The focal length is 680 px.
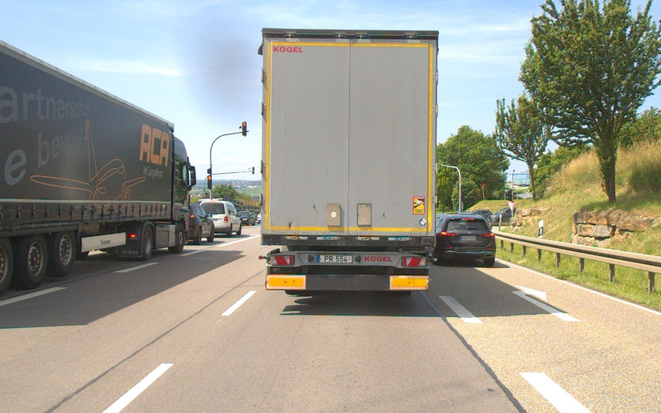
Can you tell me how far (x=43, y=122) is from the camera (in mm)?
12540

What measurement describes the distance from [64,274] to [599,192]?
21490mm

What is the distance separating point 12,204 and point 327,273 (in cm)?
539

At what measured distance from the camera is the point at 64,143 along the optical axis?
13.5 meters

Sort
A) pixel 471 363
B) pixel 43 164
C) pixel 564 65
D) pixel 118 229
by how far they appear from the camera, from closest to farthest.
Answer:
pixel 471 363, pixel 43 164, pixel 118 229, pixel 564 65

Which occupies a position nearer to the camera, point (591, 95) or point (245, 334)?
point (245, 334)

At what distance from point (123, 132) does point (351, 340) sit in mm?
10699

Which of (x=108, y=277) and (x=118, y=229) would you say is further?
(x=118, y=229)

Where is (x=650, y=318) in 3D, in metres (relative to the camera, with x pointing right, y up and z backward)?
(4.80, -1.60, -10.03)

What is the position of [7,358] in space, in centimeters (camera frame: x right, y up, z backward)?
(-324, -146, -694)

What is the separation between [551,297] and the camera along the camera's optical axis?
1237 cm

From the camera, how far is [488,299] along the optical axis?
39.1ft

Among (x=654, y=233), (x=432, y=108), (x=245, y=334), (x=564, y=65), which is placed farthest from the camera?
(x=564, y=65)

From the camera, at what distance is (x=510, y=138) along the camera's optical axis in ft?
115

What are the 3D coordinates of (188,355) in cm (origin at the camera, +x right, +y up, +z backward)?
(-148, -149, -714)

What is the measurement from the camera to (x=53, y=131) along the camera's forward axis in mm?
12856

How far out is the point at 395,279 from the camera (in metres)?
9.79

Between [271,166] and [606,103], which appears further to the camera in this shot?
[606,103]

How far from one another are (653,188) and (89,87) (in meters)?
18.4

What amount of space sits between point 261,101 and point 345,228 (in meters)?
2.10

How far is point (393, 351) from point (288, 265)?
279 centimetres

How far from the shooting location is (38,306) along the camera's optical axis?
1041cm

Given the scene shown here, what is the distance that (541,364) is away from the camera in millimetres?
6846
